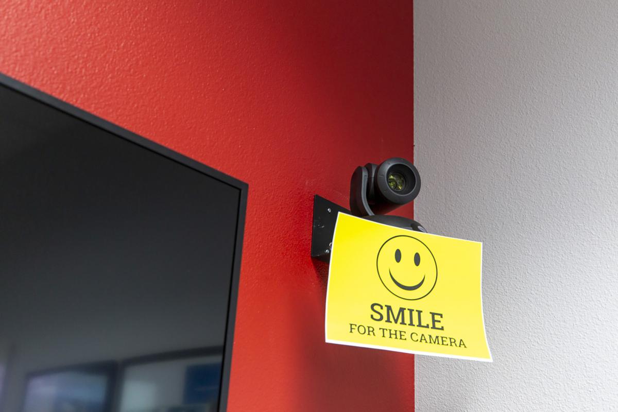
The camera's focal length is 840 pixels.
How far off is the yellow sign located at column 405, row 291 from the security camera located at column 385, row 191, in metres? Answer in JSON.
Answer: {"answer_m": 0.21}
need width of the security camera
Use metres. Answer in JSON.
Answer: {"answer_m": 0.13}
Width across the yellow sign, please. Use metres. Answer in JSON.
Answer: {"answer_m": 0.28}
